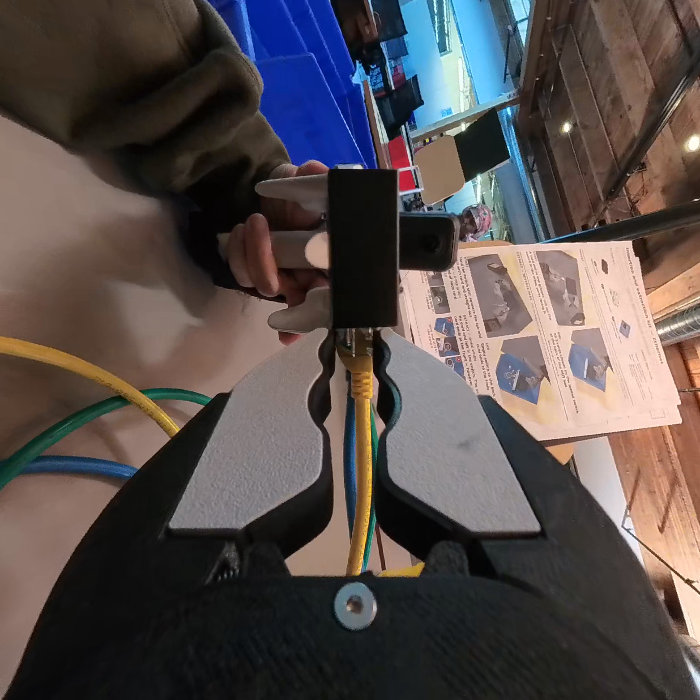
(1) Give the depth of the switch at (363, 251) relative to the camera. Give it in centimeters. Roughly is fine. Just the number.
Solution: 12
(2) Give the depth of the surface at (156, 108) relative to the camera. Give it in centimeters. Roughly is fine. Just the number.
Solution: 19
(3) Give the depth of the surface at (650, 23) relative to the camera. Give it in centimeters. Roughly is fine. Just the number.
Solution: 386
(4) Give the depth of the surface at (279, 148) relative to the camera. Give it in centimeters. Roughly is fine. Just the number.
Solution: 27
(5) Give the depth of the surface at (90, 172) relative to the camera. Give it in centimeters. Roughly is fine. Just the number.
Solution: 20
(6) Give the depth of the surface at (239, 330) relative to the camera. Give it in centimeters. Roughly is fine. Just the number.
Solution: 30
